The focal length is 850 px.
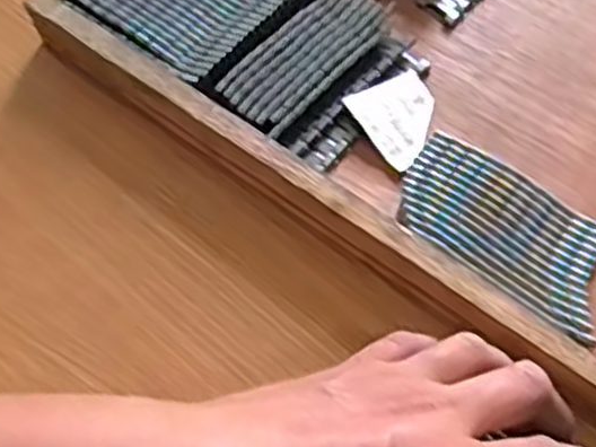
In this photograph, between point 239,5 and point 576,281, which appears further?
point 239,5

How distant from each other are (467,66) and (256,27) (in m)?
0.10

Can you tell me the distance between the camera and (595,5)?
0.40 m

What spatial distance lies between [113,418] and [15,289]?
129 millimetres

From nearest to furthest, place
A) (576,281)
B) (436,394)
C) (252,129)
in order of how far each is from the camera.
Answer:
(436,394) < (576,281) < (252,129)

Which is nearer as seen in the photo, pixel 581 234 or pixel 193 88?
pixel 581 234

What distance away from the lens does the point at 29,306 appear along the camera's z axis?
0.35 m

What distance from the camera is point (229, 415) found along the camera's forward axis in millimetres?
253

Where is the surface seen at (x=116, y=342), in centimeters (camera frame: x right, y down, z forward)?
(-7.3, 4.8, 34.3)

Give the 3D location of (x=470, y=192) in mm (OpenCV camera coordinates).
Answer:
(69, -12, 339)

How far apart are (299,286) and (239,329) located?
0.099ft

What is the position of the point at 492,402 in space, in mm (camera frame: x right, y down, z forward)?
(63, 58, 272)

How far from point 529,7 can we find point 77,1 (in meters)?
0.21

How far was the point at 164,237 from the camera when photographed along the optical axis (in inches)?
14.07

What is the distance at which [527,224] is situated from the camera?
1.088 ft

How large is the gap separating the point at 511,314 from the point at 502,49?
0.462ft

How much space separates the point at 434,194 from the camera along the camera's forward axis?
338mm

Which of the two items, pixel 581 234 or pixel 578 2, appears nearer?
pixel 581 234

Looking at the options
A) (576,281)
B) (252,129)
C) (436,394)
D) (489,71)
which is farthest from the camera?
(489,71)

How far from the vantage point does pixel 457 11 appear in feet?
1.31

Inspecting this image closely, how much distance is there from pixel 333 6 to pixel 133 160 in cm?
11.4

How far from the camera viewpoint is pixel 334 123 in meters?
0.37

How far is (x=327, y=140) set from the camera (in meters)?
0.37
